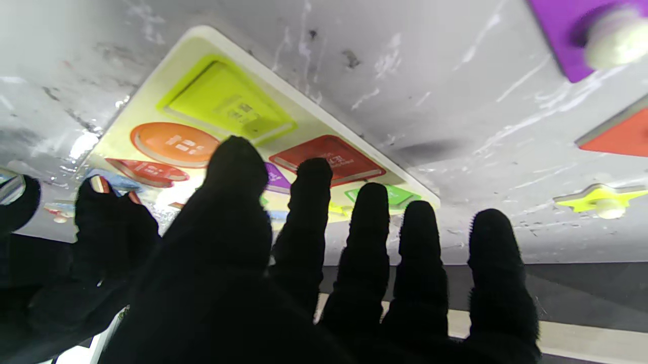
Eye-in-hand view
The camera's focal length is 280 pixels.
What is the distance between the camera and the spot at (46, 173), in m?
0.214
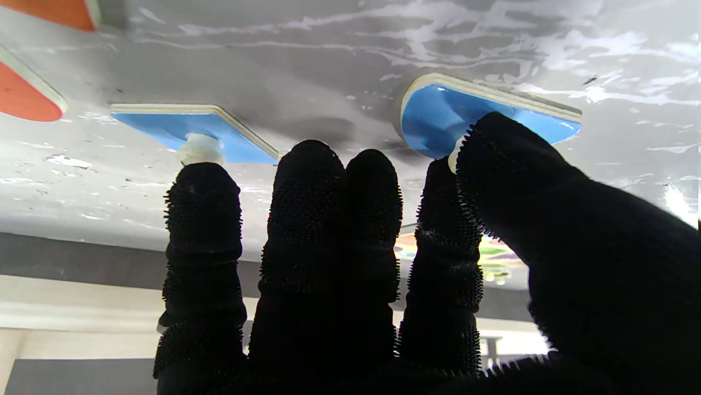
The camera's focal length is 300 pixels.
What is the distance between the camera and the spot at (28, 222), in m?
0.301
